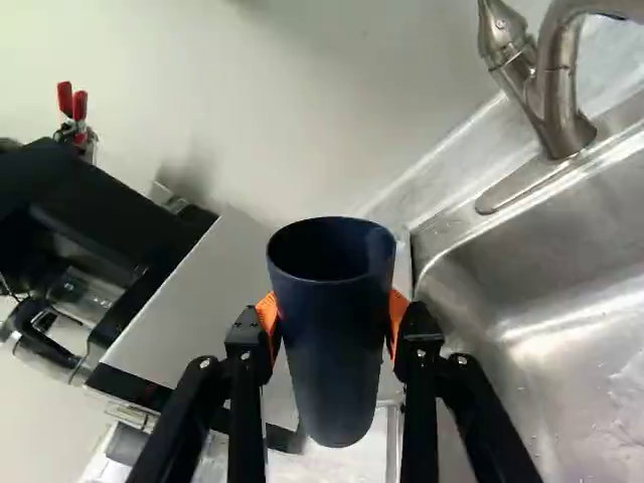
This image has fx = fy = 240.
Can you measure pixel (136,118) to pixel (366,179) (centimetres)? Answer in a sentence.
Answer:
Pixel (136,118) and pixel (366,179) are 50.3 cm apart.
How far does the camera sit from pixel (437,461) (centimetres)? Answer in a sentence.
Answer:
Pixel (437,461) appears at a camera distance of 8.1 cm.
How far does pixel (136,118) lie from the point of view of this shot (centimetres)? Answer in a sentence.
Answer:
Measured from the camera, pixel (136,118) is 50.0 cm away.
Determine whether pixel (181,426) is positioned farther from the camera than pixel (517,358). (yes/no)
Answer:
No
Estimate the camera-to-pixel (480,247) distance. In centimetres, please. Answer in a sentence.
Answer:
Pixel (480,247) has a depth from the camera of 37.0 cm.
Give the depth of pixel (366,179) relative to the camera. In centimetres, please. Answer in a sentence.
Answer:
From where the picture was taken, pixel (366,179) is about 49.9 cm away.
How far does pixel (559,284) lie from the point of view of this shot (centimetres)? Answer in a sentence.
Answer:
Measured from the camera, pixel (559,284) is 37.1 cm away.
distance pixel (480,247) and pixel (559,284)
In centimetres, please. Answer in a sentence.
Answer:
Pixel (559,284) lies at a distance from pixel (480,247) of about 14.1 cm.
